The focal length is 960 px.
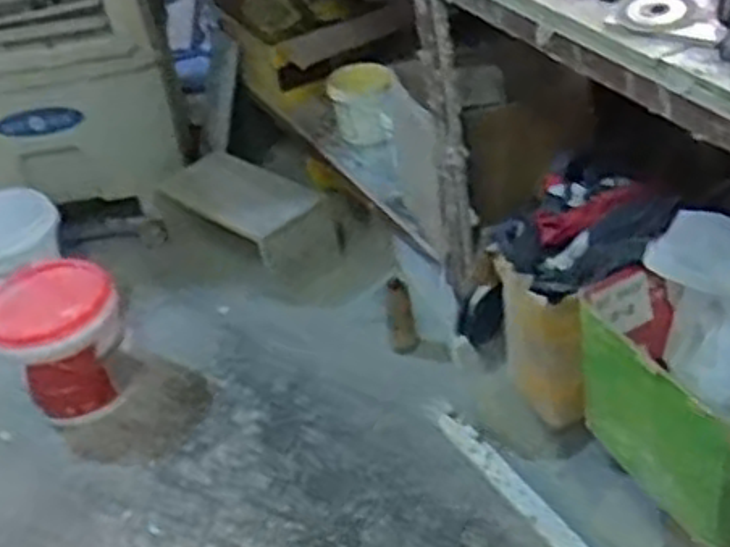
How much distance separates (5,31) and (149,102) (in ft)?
1.266

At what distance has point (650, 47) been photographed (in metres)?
1.117

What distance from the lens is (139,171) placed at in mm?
2886

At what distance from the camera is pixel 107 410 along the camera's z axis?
218.4cm

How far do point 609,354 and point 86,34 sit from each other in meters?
1.793

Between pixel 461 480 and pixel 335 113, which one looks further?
pixel 335 113

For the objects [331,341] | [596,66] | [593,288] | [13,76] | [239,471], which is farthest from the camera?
[13,76]

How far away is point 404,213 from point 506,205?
0.358m

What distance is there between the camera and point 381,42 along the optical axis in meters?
2.475

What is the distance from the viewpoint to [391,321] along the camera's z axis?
2.298 metres

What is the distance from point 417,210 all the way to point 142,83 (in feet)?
3.273

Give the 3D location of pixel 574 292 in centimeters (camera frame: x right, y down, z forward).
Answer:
(31.6, 2.9, 141.6)

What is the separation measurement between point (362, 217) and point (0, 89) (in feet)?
3.281

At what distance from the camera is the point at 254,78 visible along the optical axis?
273.2 cm

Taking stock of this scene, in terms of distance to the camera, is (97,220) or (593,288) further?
(97,220)

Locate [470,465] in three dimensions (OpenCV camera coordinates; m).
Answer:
(0.221, 0.400, 1.976)

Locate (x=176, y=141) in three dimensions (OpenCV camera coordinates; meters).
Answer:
(-0.534, -0.382, 2.857)

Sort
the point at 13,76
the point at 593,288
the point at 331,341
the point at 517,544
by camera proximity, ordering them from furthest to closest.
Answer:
the point at 13,76 > the point at 331,341 > the point at 517,544 > the point at 593,288

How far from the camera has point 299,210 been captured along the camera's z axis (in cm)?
259.9

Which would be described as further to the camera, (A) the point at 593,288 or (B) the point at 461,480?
(B) the point at 461,480

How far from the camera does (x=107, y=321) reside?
2.186 m

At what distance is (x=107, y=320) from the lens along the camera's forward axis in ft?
7.187

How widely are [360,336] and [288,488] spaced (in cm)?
46.9
